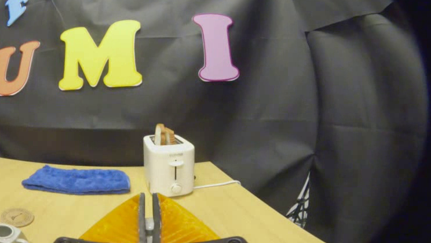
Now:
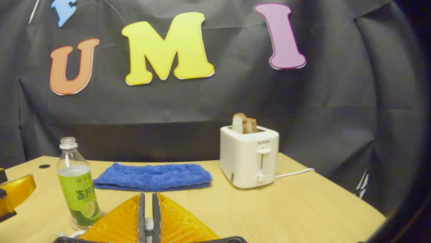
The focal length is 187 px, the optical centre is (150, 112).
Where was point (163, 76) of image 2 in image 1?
[93, 83]
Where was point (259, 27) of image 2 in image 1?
[194, 38]
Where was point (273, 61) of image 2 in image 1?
[202, 73]
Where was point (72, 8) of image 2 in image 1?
[23, 8]
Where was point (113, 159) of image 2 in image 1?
[43, 161]
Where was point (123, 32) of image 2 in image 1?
[62, 36]
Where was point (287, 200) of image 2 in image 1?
[202, 212]
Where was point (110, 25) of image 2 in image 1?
[52, 28]
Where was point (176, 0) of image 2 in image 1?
[117, 7]
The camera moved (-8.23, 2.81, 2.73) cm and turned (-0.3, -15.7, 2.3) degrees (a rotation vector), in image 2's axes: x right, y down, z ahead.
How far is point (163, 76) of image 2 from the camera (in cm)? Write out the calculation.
Match in image 1: (93, 83)
Lens distortion: too large to triangulate
Depth ≈ 69.7 cm
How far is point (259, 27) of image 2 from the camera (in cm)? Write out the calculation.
Match in image 1: (194, 38)
Lens distortion: too large to triangulate
Depth ≈ 53.4 cm
